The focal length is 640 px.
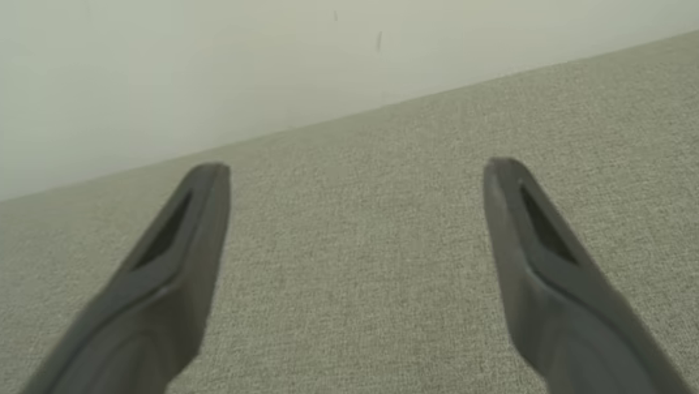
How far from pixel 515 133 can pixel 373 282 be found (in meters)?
0.130

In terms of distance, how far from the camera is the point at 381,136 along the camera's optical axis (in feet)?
1.380

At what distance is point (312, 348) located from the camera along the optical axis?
0.283 metres

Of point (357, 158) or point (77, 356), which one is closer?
point (77, 356)

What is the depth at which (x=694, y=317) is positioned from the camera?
234 millimetres

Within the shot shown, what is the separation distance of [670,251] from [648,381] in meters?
0.213

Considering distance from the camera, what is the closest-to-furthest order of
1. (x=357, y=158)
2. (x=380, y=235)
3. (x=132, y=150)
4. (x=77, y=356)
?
(x=77, y=356), (x=380, y=235), (x=357, y=158), (x=132, y=150)

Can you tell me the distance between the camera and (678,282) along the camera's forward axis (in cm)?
24.7

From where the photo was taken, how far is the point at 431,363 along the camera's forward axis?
25.7 cm

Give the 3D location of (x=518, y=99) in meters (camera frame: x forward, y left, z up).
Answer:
(0.406, -0.109, 0.062)

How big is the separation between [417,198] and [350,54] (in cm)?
29.8

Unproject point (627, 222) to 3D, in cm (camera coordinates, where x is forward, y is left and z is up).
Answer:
(28.0, -12.2, -1.1)

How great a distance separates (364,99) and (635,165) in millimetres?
353

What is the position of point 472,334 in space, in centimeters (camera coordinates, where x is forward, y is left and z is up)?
(26.1, -4.9, -5.4)

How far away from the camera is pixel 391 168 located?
37.7 cm

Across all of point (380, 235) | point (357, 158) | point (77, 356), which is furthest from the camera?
point (357, 158)

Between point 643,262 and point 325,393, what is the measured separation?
13.8 centimetres

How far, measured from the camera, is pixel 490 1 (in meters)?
0.558

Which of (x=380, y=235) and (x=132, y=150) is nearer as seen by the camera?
(x=380, y=235)

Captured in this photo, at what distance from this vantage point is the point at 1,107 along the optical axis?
0.684 meters

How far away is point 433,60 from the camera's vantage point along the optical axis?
0.597 metres

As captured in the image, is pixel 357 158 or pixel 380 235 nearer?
pixel 380 235

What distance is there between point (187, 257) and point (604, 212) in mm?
242
